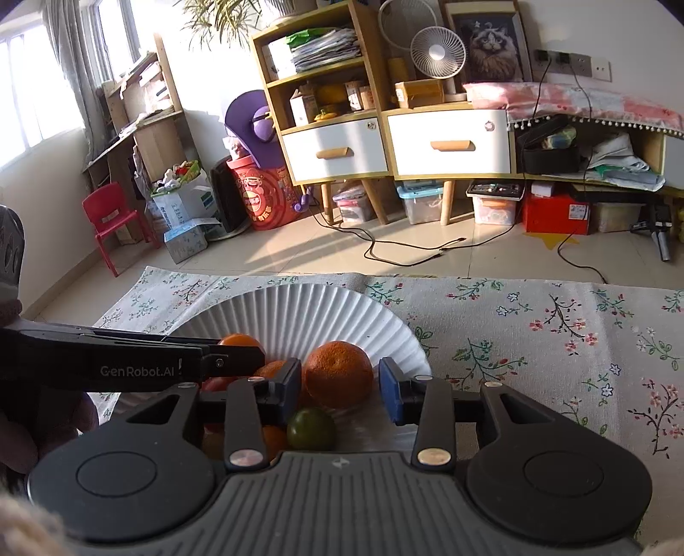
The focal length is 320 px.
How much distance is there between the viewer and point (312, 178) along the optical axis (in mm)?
1074

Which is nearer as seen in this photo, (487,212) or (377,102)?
(377,102)

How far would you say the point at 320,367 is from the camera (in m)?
0.154

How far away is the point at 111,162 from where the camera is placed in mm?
1555

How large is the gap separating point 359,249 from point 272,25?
2.778 feet

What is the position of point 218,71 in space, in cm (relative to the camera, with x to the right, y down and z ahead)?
(-57.3, -104.1, 116.4)

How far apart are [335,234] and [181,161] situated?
1127mm

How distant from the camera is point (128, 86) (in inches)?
56.06

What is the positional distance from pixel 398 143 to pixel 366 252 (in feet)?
1.162

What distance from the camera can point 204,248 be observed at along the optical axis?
53.51 inches

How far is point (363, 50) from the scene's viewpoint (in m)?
0.724

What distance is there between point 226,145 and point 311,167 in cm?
69.7

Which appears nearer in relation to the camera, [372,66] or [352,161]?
[372,66]

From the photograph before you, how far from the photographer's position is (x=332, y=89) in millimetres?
958

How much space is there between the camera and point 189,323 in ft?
0.756

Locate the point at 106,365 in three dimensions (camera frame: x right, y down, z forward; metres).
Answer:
(-0.084, 0.027, 0.090)

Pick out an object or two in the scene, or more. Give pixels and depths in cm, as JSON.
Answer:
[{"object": "white fluted paper plate", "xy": [299, 308], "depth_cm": 22.6}, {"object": "green fruit", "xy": [310, 428], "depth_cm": 14.3}, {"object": "flowered tablecloth", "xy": [535, 342], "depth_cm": 18.2}]

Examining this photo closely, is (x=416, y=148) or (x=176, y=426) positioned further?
(x=416, y=148)
